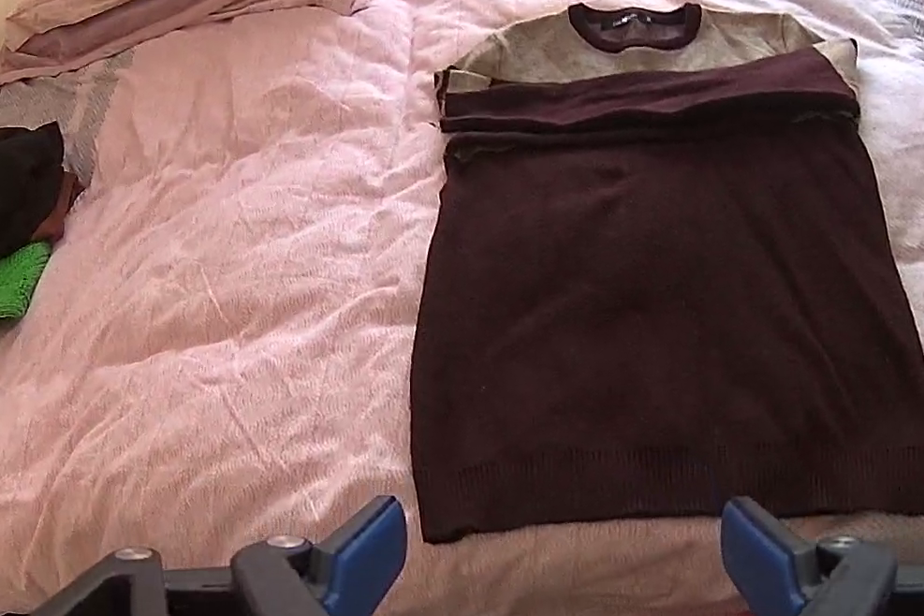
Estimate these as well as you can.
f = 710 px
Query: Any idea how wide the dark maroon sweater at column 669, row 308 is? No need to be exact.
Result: approximately 14 inches
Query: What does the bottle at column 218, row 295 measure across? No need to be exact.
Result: not visible
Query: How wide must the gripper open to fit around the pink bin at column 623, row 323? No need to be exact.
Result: can't see any pink bin
